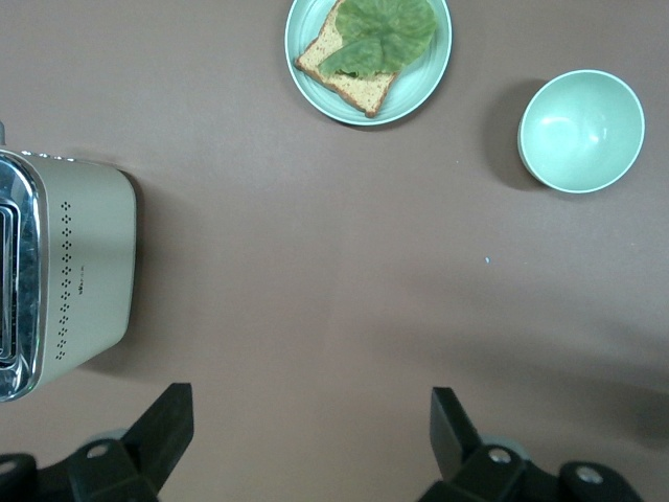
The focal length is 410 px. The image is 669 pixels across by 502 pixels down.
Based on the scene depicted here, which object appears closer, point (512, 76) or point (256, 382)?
point (512, 76)

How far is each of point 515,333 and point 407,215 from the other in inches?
8.43

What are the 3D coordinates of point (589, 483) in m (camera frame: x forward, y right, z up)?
(0.092, 0.058, -0.052)

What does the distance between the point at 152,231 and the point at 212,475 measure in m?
0.37

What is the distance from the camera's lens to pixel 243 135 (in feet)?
1.74

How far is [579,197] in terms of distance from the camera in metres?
0.51

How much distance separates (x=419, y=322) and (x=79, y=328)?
409 millimetres

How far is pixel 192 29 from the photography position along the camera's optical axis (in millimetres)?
516

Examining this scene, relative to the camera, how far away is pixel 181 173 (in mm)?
540

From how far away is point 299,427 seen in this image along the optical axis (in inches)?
22.67

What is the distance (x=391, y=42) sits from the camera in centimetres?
47.4

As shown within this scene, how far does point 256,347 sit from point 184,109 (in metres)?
0.33

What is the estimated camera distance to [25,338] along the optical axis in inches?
15.41

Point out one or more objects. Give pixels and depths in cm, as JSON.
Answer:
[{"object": "toaster", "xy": [62, 273], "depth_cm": 40.8}]

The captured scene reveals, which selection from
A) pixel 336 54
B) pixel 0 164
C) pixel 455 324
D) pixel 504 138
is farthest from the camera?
pixel 455 324

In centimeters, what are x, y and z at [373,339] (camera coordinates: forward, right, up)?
(55.2, 4.9, -11.4)

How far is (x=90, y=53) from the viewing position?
0.53m

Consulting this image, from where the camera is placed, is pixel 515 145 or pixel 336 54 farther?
pixel 515 145
